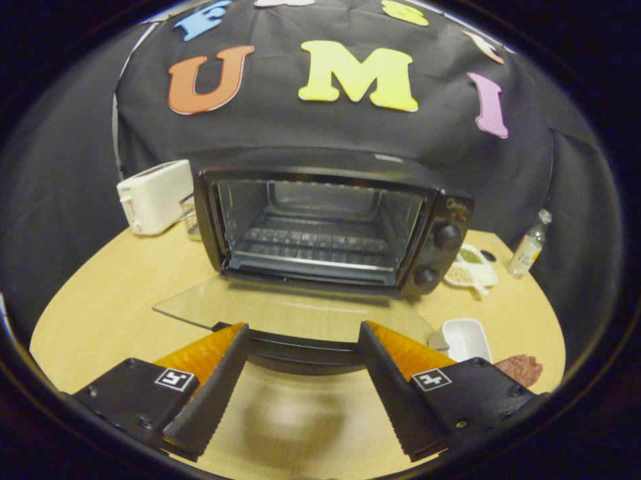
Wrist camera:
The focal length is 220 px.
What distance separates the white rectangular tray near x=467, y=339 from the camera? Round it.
0.22 meters
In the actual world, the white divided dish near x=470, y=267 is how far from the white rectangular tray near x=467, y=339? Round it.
0.21 meters
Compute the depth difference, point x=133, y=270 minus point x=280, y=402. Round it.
0.15 meters
